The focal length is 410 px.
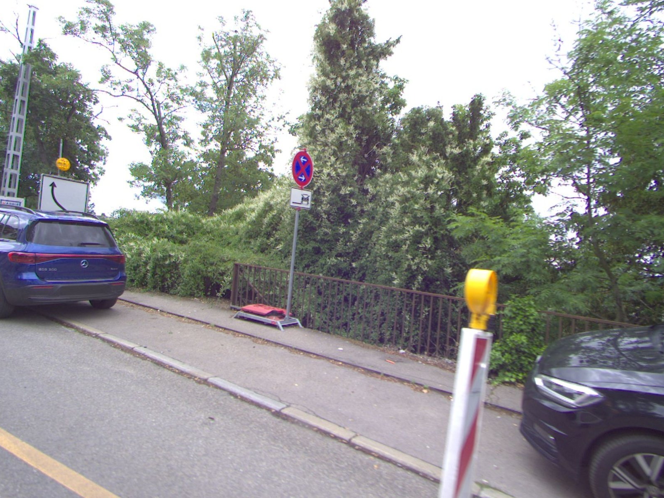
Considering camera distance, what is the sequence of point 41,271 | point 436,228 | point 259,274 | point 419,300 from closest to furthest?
1. point 41,271
2. point 419,300
3. point 436,228
4. point 259,274

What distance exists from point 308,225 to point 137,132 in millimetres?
11237

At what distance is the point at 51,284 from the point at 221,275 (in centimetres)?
420

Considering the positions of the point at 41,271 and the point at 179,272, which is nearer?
the point at 41,271

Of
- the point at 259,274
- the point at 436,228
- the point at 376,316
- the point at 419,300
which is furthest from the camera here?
the point at 259,274

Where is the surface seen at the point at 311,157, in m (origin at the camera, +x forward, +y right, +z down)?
(7.22, -0.36, -1.55)

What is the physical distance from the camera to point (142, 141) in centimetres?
1717

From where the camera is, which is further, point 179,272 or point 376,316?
point 179,272

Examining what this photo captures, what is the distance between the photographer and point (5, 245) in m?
6.26

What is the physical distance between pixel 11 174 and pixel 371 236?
14.4 meters

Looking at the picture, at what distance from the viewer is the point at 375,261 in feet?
29.9

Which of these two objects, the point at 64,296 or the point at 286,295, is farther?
the point at 286,295

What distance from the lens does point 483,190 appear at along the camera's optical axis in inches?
401

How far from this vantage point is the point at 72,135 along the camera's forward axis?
17.6 metres

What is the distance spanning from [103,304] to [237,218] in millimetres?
6389

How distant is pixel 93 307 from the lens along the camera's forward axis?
300 inches

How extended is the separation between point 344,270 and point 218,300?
3.08 m

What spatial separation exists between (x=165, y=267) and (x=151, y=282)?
46 cm

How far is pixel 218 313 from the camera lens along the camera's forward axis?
7.86 m

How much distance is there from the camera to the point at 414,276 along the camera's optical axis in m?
8.19

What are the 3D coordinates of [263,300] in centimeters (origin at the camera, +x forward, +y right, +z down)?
(868, -145, 106)

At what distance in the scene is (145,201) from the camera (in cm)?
1830

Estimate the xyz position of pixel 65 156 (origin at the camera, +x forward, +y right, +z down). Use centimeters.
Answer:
(1864, -1192, -400)
